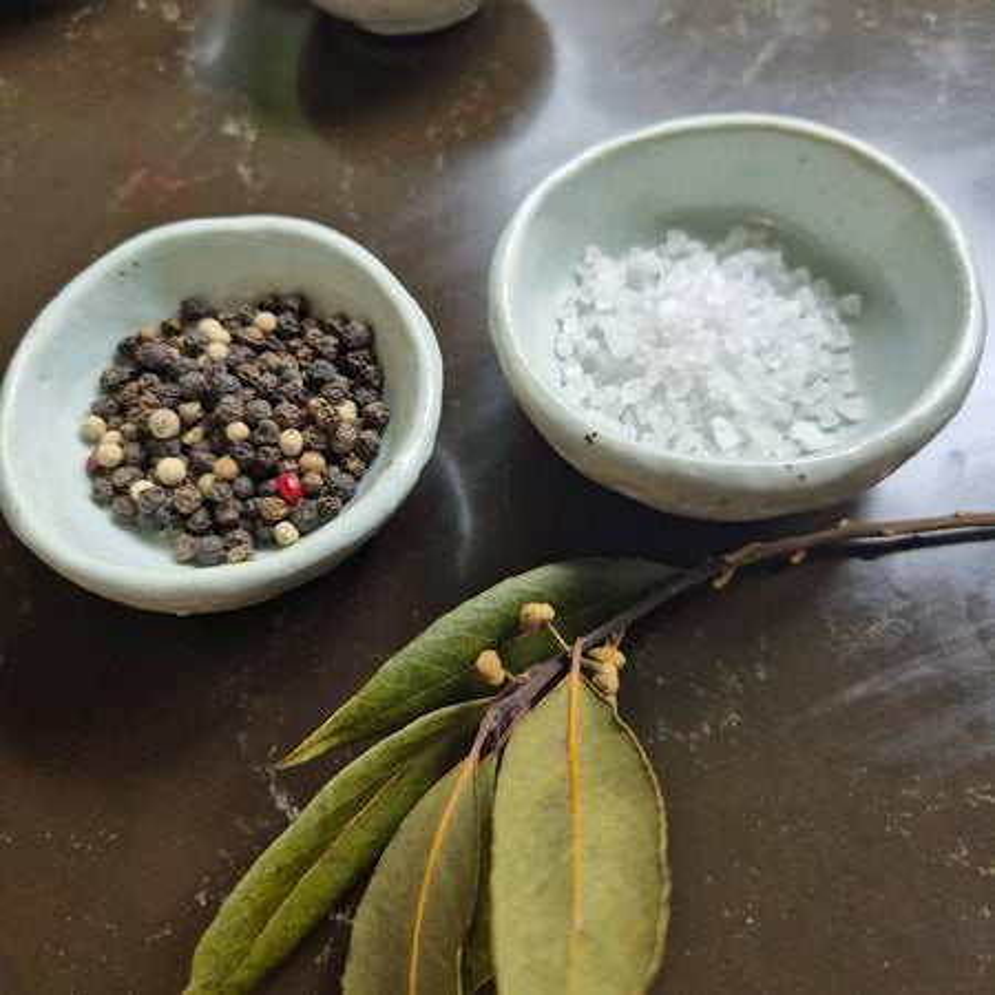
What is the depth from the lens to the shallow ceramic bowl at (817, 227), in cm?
15.2
